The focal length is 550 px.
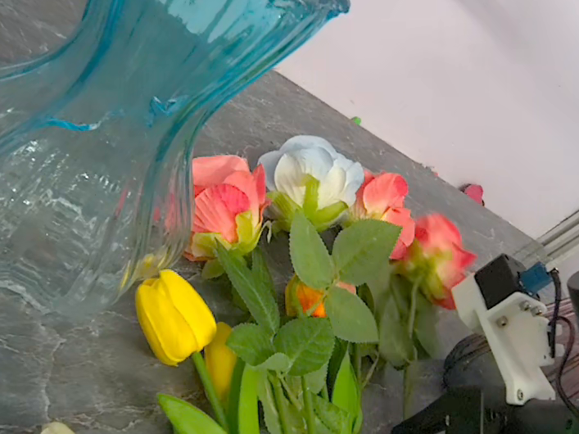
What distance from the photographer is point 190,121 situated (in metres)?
0.229

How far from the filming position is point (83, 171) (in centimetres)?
22.9

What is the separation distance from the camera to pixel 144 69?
0.207 metres

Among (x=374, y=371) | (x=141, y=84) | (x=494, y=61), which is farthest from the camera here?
(x=494, y=61)

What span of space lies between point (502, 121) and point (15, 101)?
64.3 centimetres

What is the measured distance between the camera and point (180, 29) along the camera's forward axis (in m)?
0.191

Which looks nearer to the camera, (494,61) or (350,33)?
(350,33)

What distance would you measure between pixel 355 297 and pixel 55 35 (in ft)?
0.874

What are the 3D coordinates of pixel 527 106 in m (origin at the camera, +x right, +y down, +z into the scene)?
(0.318, -0.134, 0.720)

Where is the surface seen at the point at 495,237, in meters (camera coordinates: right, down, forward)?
(0.294, 0.028, 0.758)

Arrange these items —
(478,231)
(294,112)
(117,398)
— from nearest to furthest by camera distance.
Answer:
(117,398), (294,112), (478,231)

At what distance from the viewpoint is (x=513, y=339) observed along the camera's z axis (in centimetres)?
31.0

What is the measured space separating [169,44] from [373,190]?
0.280m

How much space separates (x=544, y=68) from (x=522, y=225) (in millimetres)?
299

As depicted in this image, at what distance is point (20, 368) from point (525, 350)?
0.860ft

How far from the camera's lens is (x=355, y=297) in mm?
379

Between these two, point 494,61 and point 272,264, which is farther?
point 494,61

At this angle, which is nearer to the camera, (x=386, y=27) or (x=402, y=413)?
(x=402, y=413)

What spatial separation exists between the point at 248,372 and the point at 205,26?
0.166 meters

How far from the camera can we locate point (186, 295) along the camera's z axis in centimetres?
28.2

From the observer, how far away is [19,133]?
0.737 ft

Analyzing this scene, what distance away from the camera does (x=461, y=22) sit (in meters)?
0.622

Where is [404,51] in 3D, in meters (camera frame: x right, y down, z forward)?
(0.134, -0.174, 0.639)
